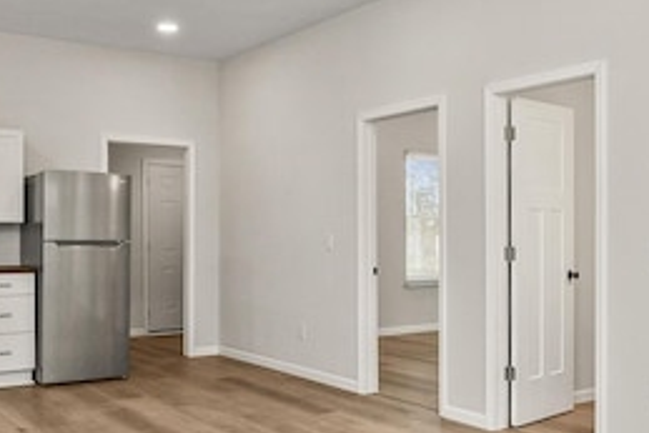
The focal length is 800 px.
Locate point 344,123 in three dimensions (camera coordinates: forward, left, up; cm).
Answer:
(608, -15, 67)

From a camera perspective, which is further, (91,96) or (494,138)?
(91,96)

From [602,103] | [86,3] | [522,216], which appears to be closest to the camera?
[602,103]

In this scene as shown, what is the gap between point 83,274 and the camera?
6380 mm

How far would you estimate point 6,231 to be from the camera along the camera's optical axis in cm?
665

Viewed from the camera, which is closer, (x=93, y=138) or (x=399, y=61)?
(x=399, y=61)

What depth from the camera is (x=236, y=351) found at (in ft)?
24.4

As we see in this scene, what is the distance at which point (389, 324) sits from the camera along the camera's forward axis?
9525 mm

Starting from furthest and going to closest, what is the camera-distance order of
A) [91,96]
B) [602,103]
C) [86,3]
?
[91,96] → [86,3] → [602,103]

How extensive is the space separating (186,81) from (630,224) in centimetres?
481

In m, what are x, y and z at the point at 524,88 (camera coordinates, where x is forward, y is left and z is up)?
(4.67, -1.14, 0.71)

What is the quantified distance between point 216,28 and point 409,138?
12.4 ft

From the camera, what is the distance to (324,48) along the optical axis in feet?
20.8

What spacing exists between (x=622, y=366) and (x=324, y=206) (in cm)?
288

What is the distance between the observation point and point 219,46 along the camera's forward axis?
7215 millimetres

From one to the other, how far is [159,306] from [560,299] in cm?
564

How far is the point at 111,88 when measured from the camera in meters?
7.27

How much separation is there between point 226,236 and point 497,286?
3.50m

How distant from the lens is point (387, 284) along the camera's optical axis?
9.58 m

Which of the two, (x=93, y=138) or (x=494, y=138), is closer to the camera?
(x=494, y=138)

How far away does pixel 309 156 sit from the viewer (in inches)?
256

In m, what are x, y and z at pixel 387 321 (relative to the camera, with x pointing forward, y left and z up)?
(9.50, -0.75, -1.28)

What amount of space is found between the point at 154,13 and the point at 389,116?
6.46 feet
